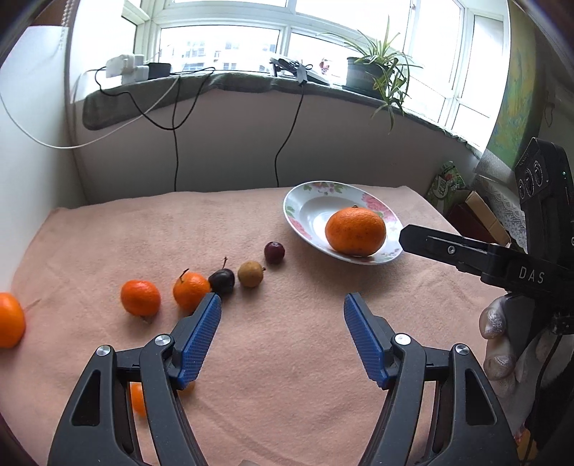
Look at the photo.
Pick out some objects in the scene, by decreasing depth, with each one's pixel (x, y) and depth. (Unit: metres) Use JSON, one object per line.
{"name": "green plastic bag", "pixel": [442, 194], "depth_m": 0.713}
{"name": "cardboard box", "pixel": [460, 216], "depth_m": 0.672}
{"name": "potted spider plant", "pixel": [380, 71], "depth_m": 0.393}
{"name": "white floral plate", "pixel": [308, 207], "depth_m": 0.326}
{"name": "orange fruit", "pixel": [355, 231], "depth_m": 0.225}
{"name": "brown round fruit", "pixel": [250, 274], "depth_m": 0.214}
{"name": "orange fruit", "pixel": [189, 289], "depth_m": 0.178}
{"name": "orange fruit", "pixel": [139, 298], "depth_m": 0.159}

